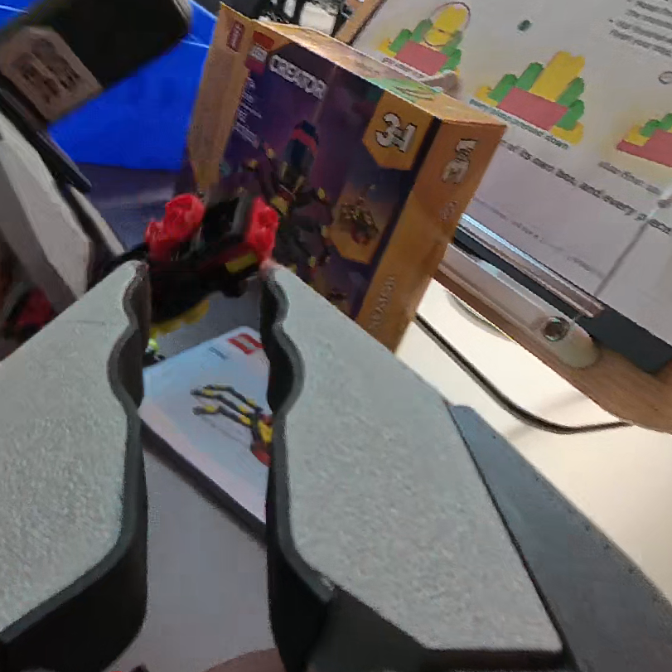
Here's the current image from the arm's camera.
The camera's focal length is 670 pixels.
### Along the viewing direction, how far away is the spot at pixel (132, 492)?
About 7.6 centimeters.

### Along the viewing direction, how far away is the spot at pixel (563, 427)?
About 40.0 centimeters.

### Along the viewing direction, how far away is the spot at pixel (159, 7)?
About 25.8 centimeters.

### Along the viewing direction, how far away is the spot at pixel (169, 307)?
About 14.9 centimeters.

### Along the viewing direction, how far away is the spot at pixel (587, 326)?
About 33.3 centimeters.

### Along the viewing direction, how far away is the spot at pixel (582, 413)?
About 41.4 centimeters.

